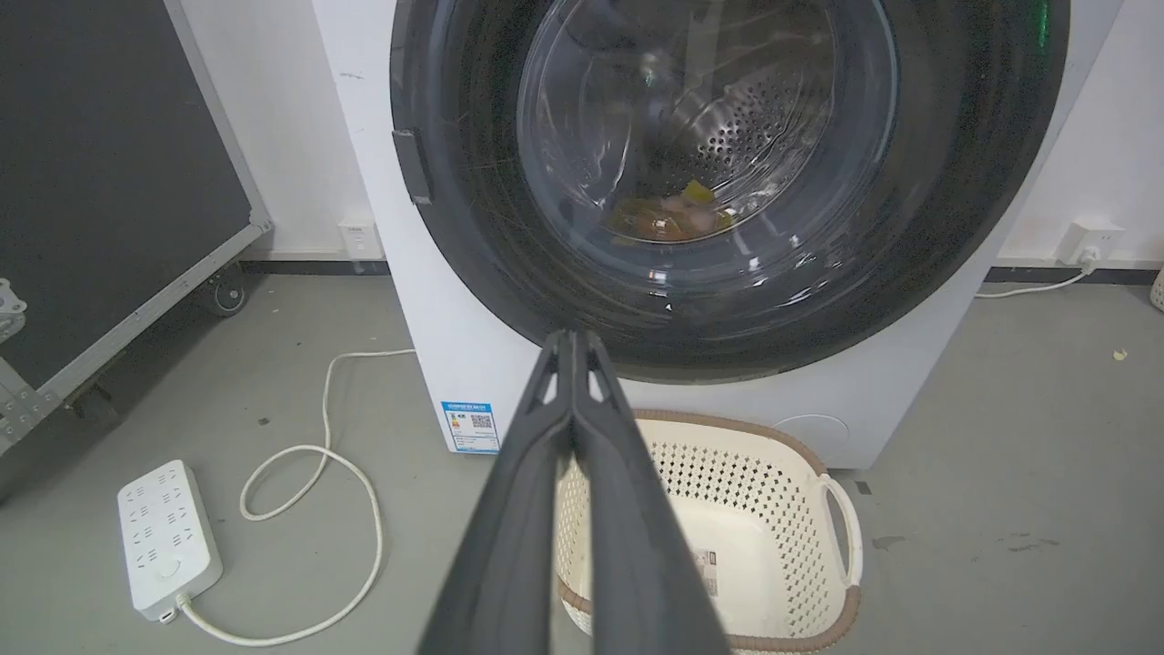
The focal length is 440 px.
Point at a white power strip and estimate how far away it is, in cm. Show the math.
Position in the image: (171, 551)
Endpoints: (126, 555), (209, 529)
Span in the image = √((209 − 126)² + (555 − 529)²) = 87 px
Physical span ≈ 11.4 cm
Depth = focal length × physical span / span in the image = 440 × 11.4 / 87 = 57.7 cm
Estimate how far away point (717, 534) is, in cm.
58.2
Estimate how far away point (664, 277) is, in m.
0.47
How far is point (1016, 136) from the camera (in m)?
0.30
